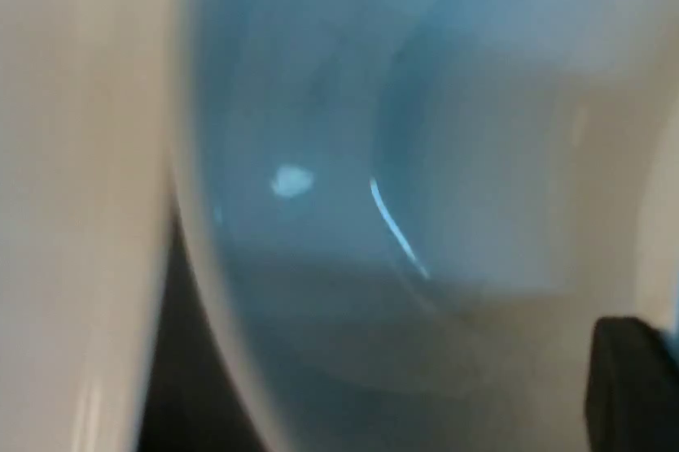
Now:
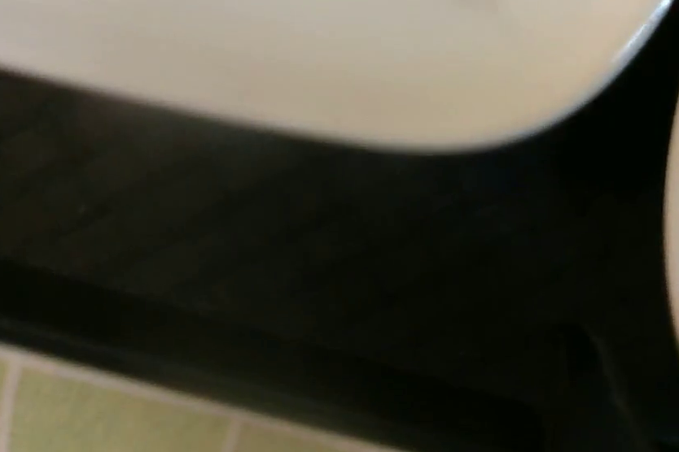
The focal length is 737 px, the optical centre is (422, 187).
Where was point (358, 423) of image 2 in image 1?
out of view
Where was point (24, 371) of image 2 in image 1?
out of view
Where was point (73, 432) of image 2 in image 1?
out of view
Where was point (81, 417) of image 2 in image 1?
out of view
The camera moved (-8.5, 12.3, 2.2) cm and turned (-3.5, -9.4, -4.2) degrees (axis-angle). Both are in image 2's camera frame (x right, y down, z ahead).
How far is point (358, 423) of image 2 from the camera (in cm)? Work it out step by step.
Same point in image 1: out of view, so can't triangulate
Depth ≈ 15.6 cm
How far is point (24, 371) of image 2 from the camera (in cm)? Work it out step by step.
Same point in image 1: out of view, so can't triangulate
Depth ≈ 15.7 cm
